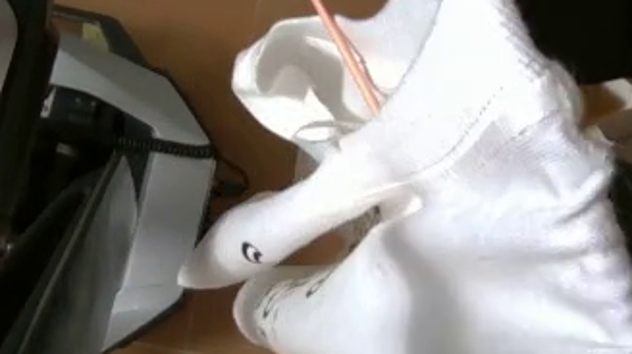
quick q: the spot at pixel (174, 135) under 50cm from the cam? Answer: No
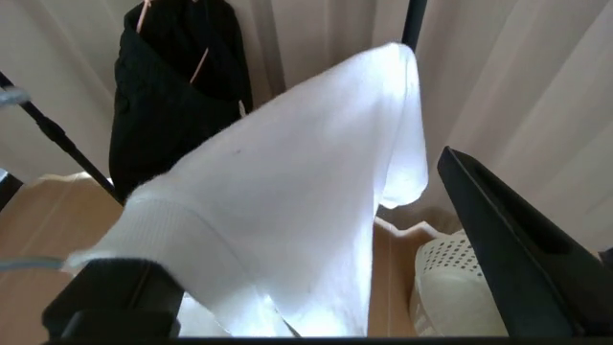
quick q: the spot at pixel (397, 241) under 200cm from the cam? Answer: Yes
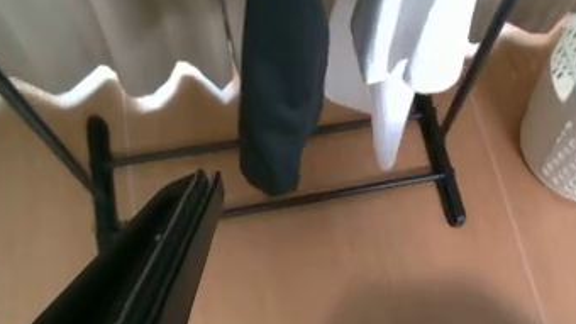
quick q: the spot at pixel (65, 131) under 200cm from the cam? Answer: Yes
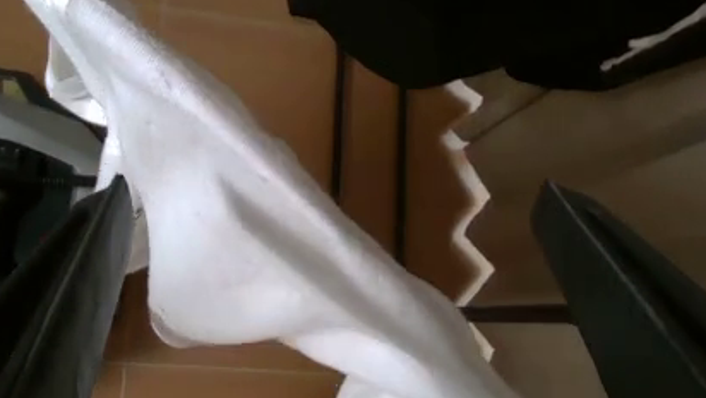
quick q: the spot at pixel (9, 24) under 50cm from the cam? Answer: No
